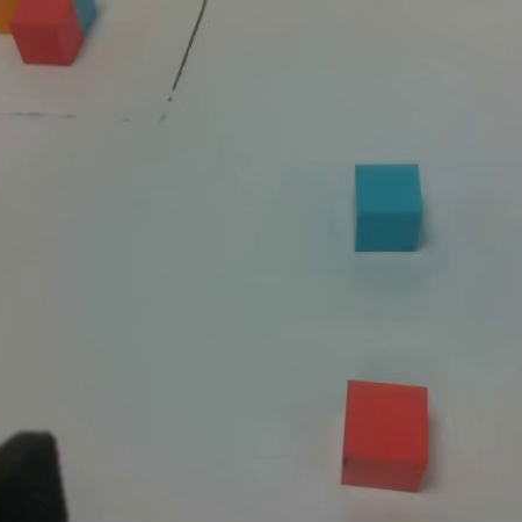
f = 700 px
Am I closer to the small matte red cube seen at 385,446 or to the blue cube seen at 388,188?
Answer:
the small matte red cube
